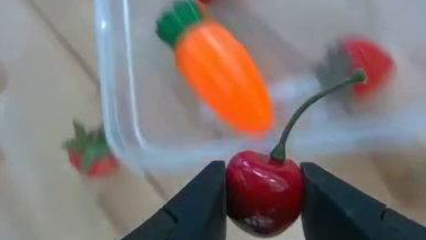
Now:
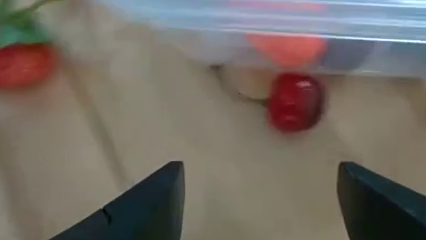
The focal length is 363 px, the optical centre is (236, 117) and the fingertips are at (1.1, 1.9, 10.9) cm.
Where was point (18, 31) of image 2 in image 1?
[94, 149]
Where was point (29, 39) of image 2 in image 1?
[102, 150]
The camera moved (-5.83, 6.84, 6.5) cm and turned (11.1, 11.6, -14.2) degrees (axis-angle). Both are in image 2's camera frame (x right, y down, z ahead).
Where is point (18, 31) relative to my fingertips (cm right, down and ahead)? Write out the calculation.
Same point in image 1: (94, 149)
Lens distortion: small
Without the rotation = (94, 149) rotated by (-11.1, -11.6, 14.2) degrees = (-18, 178)
Disparity in y = 178 - 31 = 147 px
Pixels from centre = 178 - 117 = 61 px
Depth = (focal length * move down - pixels from centre * move ahead) / disparity = (363 * 6.84 - 61 * 6.5) / 147 = (2482.92 - 396.5) / 147 = 2086.42 / 147 = 14.2 cm
Right of the camera = (x - centre x) * depth / focal length = (18 - 236) * 14.2 / 363 = -8.5 cm
Down from the camera = (y - centre y) * depth / focal length = (31 - 117) * 14.2 / 363 = -3.4 cm
Offset = (right, down, depth) - fingertips = (-8.5, -3.4, 14.2) - (1.1, 1.9, 10.9) = (-9.6, -5.3, 3.3) cm
Between the fingers? no
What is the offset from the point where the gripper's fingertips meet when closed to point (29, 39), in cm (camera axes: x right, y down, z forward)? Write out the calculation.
Same point in image 1: (102, 150)
Lens distortion: small
Without the rotation = (102, 150) rotated by (-11.1, -11.6, 14.2) degrees = (-9, 181)
Disparity in y = 181 - 39 = 142 px
Pixels from centre = 181 - 117 = 64 px
Depth = (focal length * move down - pixels from centre * move ahead) / disparity = (363 * 6.84 - 64 * 6.5) / 142 = (2482.92 - 416) / 142 = 2066.92 / 142 = 14.6 cm
Right of the camera ~ -8.5 cm
Down from the camera ~ -3.2 cm
Offset = (right, down, depth) - fingertips = (-8.5, -3.2, 14.6) - (1.1, 1.9, 10.9) = (-9.6, -5.1, 3.7) cm
Between the fingers? no
